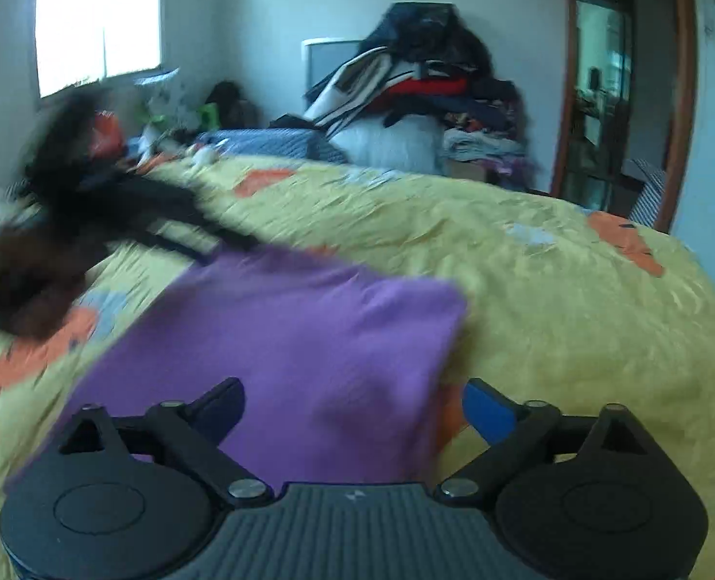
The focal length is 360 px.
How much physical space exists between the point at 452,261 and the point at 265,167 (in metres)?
0.473

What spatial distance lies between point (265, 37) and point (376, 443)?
3084 mm

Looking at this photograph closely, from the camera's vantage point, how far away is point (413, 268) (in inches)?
13.10

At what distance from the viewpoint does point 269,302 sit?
0.927 ft

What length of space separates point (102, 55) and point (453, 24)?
2.288 m

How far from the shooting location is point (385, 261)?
34.6cm

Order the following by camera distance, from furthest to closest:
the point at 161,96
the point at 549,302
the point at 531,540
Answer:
the point at 161,96
the point at 549,302
the point at 531,540

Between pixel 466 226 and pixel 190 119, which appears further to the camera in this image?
pixel 190 119

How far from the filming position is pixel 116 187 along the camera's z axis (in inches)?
7.10

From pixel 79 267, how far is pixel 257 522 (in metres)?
0.227

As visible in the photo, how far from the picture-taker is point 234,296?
0.953ft

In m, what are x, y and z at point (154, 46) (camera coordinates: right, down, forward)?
(-1.530, -1.855, 1.941)

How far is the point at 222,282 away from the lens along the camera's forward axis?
30.7 centimetres

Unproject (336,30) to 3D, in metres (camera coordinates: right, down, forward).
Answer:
(-0.149, -1.837, 2.063)

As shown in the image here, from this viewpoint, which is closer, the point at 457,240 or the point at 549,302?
the point at 549,302

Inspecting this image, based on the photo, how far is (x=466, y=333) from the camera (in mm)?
252

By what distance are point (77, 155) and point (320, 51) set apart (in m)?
2.590

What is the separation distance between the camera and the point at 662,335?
22.9cm

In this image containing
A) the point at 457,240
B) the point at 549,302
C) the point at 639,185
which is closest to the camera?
the point at 549,302

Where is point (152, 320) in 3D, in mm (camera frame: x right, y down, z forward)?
(-166, 24, 259)

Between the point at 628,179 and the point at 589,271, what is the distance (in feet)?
12.001

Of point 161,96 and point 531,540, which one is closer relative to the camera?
point 531,540

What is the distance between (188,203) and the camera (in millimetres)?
210
